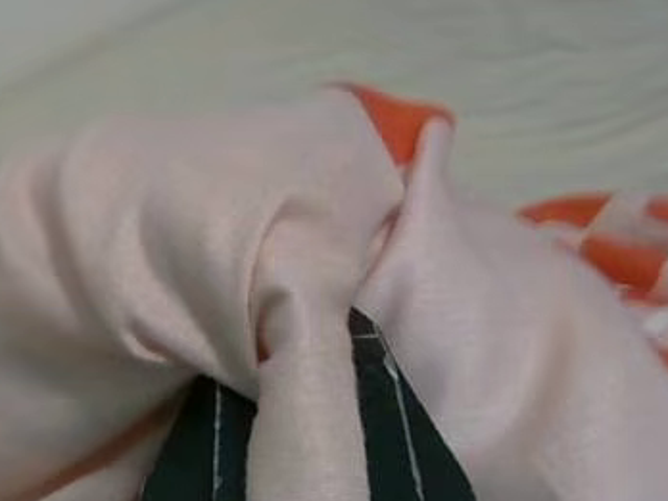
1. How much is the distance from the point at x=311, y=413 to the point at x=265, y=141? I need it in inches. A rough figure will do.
about 2 inches
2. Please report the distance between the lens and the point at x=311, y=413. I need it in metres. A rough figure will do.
about 0.08 metres
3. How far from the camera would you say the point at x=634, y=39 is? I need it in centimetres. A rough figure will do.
about 86 centimetres
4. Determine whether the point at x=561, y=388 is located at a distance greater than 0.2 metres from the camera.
no
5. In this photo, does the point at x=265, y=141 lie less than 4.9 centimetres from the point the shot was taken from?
no
